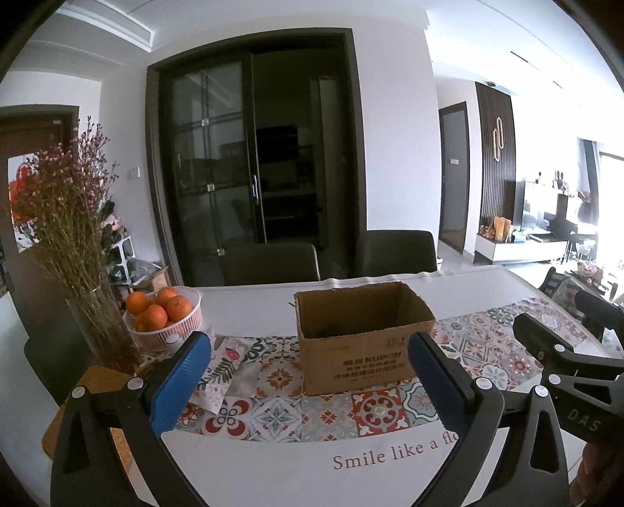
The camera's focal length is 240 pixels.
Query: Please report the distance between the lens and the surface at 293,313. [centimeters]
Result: 68.1
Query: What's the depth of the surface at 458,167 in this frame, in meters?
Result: 2.767
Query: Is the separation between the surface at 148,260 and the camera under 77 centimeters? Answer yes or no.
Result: no
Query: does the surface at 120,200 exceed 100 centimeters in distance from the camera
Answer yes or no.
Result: yes
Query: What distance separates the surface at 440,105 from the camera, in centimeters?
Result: 260.7
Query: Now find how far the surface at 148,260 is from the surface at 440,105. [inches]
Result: 165.1
